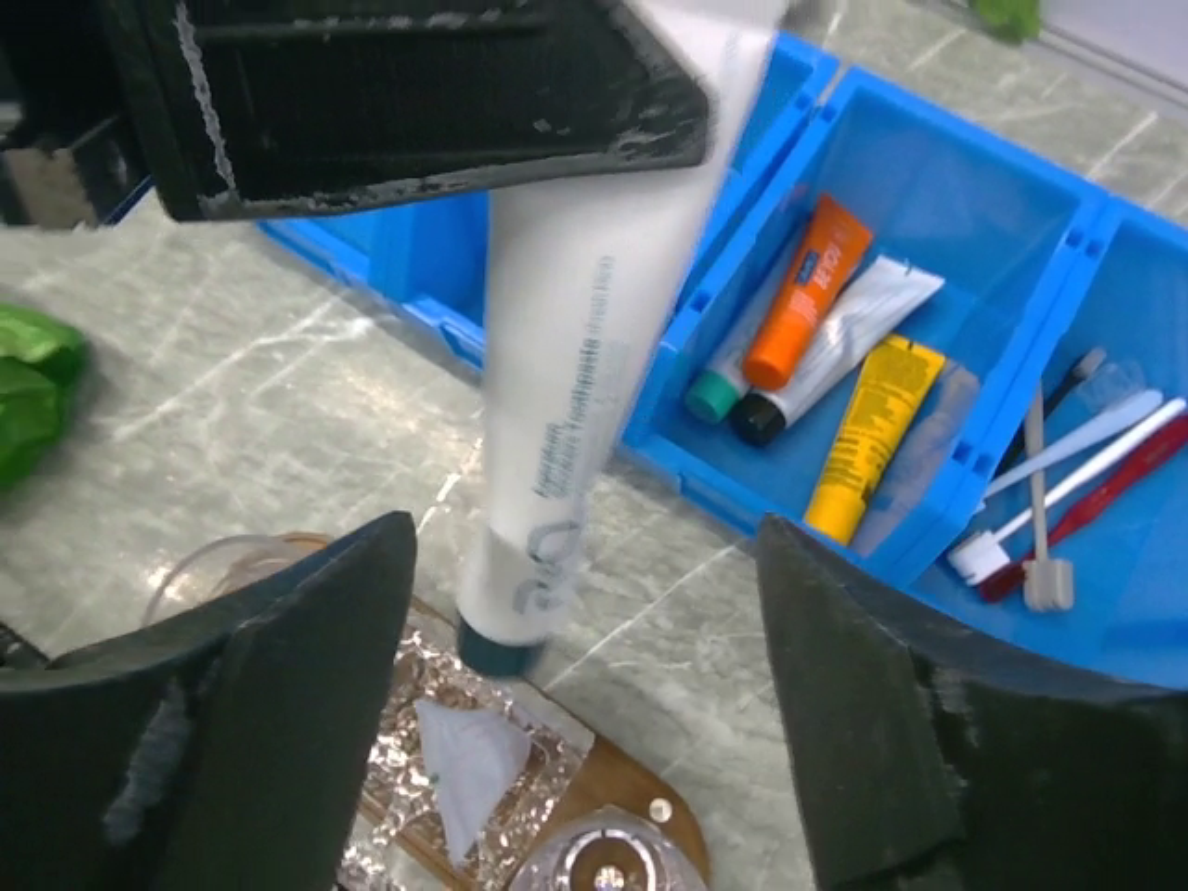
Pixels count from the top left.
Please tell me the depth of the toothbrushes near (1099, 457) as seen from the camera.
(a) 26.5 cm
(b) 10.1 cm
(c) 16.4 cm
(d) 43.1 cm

d

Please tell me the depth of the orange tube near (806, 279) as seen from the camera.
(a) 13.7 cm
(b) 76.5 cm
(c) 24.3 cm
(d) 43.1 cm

d

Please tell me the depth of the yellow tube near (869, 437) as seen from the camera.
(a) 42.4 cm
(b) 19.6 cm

a

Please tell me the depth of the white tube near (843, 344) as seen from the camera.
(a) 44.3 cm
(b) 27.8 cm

a

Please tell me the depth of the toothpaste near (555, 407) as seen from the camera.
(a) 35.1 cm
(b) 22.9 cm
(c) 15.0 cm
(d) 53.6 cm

c

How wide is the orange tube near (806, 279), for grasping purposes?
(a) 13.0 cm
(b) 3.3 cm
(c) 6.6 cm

b

